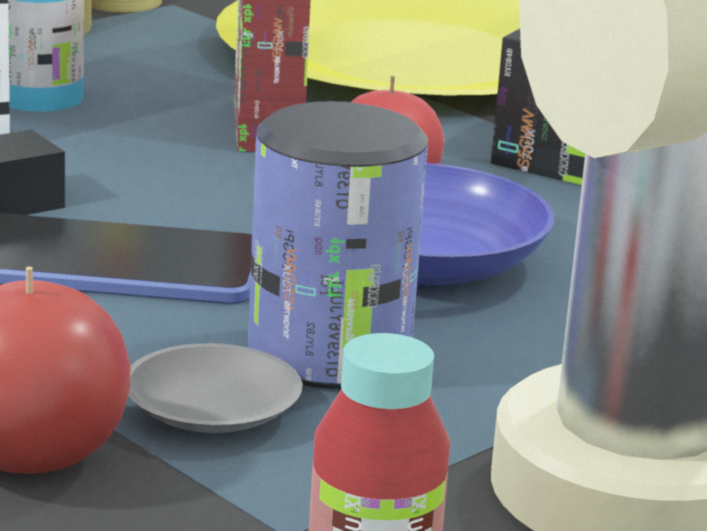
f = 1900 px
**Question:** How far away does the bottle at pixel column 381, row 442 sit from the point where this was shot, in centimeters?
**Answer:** Roughly 62.0cm

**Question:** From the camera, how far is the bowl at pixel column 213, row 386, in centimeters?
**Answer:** Roughly 81.8cm

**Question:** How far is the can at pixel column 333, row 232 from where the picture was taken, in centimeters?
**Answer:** Roughly 79.8cm

